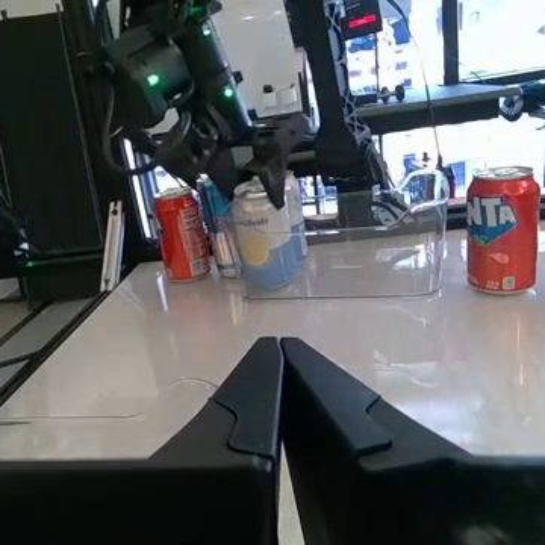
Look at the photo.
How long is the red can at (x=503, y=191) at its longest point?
12.5 centimeters

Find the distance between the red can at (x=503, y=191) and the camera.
46.6 centimeters

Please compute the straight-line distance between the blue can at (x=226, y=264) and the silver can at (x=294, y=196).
15.6 centimeters

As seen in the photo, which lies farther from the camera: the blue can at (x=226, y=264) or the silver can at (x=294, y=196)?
the blue can

